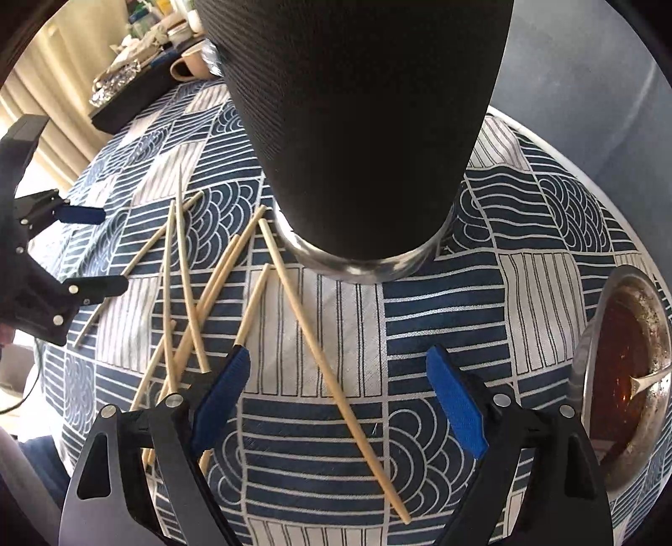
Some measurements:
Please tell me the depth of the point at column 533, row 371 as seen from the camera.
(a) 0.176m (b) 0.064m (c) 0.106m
c
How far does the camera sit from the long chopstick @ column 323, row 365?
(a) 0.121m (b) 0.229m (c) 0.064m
a
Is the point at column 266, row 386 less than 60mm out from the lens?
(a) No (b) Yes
a
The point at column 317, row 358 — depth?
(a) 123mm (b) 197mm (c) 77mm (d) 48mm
a
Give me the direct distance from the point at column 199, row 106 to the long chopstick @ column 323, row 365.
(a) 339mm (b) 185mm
a
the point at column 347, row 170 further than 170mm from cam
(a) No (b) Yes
a
